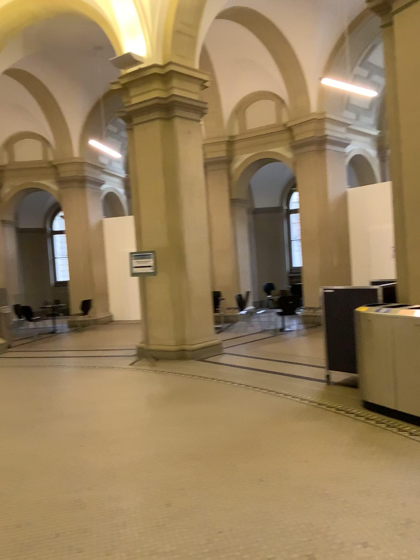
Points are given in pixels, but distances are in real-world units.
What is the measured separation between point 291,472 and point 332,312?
2.06 m

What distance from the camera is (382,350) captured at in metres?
4.26

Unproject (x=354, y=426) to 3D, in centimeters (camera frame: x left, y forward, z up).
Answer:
(-127, 414, -132)

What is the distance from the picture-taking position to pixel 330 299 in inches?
195

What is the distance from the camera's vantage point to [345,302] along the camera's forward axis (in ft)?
15.9

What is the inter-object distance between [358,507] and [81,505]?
5.84 ft

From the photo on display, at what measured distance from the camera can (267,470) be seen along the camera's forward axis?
3400 mm

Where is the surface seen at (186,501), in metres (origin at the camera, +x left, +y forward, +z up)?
(0.16, 3.05, -1.45)

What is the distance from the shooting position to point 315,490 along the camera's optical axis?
10.1ft

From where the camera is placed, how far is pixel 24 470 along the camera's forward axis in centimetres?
369

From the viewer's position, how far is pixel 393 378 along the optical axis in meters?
4.24

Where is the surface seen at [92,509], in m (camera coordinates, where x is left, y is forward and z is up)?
(0.77, 3.02, -1.50)

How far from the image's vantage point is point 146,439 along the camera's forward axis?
163 inches

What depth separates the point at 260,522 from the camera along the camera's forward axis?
9.02 feet
